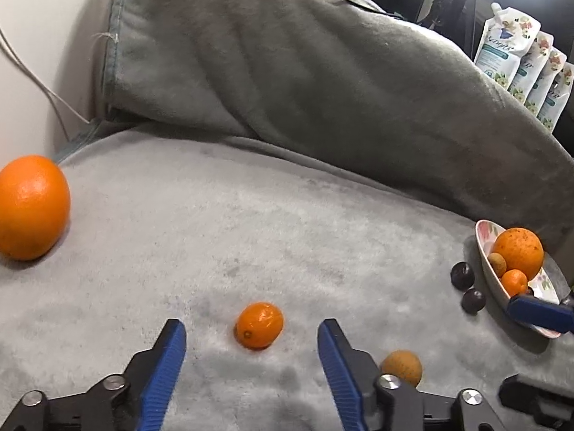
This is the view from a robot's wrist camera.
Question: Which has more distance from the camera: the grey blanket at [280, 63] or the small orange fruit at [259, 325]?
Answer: the grey blanket

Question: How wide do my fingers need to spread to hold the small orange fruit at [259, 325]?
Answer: 0.023m

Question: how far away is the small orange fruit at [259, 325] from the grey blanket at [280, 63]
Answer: 0.241m

